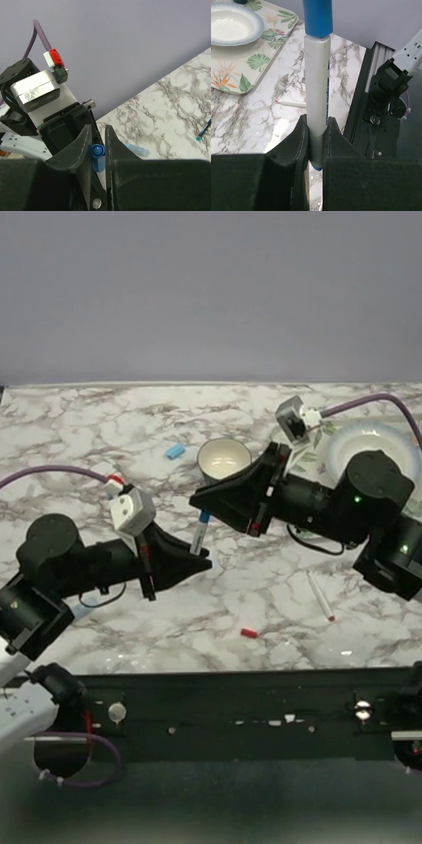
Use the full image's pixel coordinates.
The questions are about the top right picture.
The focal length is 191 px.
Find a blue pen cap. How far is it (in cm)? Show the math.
Pixel: (318, 7)
Edges: (304, 10), (332, 8)
Size in pixels = √((332 − 304)² + (10 − 8)²) = 28 px
Actual size ≈ 1.1 cm
Depth = focal length × actual size / size in pixels = 191 × 1.1 / 28 = 7.5 cm
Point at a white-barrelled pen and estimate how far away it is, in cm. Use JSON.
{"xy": [317, 99], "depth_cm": 9.7}
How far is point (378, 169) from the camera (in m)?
0.033
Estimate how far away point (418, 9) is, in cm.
66.3
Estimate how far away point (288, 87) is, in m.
0.535
